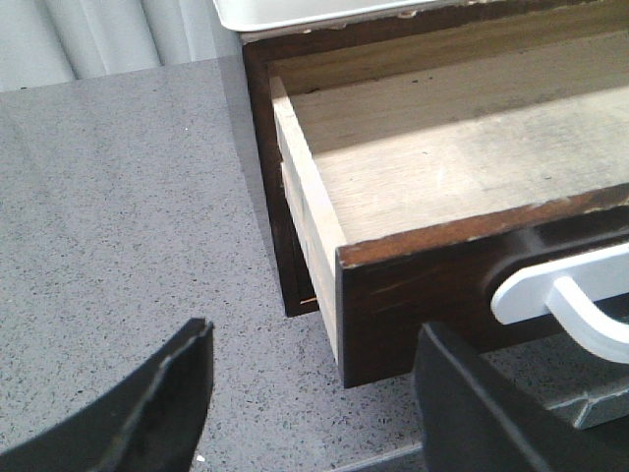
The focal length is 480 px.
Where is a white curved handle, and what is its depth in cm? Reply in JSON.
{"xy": [600, 333], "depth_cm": 15.9}
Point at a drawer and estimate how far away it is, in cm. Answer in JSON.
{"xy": [455, 156], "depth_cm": 29.2}
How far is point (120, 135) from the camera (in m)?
0.59
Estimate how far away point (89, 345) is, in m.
0.36
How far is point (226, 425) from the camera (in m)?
0.31
